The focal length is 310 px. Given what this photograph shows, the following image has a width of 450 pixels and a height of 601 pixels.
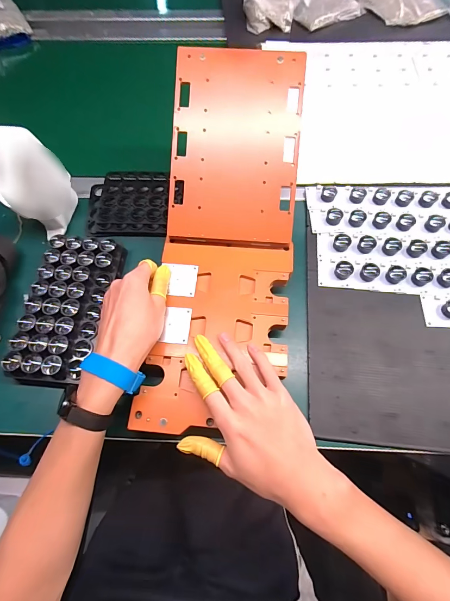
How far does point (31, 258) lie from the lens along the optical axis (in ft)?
1.479

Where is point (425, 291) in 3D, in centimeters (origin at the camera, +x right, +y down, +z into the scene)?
(26.2, -1.2, 40.1)

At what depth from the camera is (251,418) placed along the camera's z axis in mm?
297

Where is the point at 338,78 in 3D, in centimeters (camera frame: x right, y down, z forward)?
(21.3, -41.5, 57.4)

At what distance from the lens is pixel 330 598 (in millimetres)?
685

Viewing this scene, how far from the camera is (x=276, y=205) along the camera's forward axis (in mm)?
389

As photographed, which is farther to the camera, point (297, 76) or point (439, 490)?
point (439, 490)

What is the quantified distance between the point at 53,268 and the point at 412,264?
48.0 cm

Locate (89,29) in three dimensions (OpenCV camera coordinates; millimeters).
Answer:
(-305, -610, 691)

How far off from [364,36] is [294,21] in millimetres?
148

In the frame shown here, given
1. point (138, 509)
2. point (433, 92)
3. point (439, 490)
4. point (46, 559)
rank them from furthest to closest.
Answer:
point (439, 490), point (433, 92), point (138, 509), point (46, 559)

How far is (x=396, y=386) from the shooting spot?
357 millimetres

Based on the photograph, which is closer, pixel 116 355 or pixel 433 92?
pixel 116 355

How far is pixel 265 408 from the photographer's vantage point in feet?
0.984

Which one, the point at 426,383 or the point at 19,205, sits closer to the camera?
the point at 426,383

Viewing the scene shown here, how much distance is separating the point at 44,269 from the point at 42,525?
0.921ft

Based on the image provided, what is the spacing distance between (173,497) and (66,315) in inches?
12.50

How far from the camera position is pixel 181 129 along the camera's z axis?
1.272 feet

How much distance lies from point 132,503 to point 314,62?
2.772 ft

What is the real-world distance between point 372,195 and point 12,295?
0.529 meters

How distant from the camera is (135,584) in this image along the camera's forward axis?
407 mm

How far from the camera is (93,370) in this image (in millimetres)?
296

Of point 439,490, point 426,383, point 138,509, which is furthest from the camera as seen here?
point 439,490
